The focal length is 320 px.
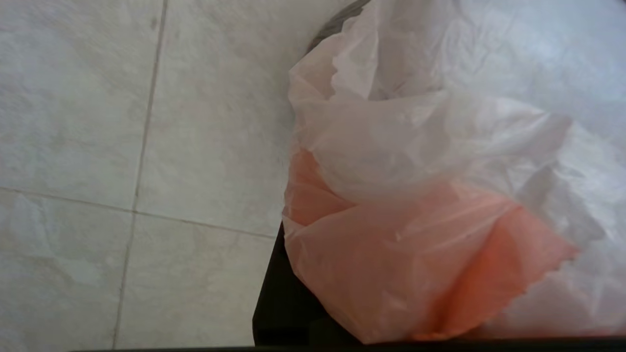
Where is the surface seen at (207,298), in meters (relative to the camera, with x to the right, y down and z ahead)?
(-0.136, 0.151, 0.399)

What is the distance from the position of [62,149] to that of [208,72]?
16.3cm

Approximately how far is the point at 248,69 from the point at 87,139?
0.173 metres

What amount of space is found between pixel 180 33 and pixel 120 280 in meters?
0.287

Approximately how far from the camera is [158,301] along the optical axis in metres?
0.389

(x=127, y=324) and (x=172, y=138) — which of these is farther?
(x=127, y=324)

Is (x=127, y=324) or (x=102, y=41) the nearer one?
(x=102, y=41)

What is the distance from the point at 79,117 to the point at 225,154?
0.459 feet

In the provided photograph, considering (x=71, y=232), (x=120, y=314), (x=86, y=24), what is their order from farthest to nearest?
(x=120, y=314) → (x=71, y=232) → (x=86, y=24)

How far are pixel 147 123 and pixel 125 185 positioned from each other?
0.237 feet

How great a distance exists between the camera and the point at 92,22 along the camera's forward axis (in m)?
0.274

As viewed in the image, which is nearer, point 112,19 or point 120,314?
point 112,19

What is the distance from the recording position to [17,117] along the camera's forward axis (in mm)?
290

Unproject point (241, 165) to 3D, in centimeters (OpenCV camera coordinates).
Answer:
(-7.9, -1.6, 34.6)

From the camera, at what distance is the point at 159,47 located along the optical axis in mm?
291

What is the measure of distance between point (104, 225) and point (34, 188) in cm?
7.3

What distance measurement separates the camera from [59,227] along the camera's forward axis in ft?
1.098

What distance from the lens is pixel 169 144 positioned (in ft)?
1.064

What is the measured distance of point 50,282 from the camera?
0.356 m

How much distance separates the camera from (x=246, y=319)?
0.424 metres

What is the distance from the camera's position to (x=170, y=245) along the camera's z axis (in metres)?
0.364

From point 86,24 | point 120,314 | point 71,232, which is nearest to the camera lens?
point 86,24

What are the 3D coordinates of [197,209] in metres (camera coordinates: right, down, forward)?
(-0.132, 0.034, 0.355)
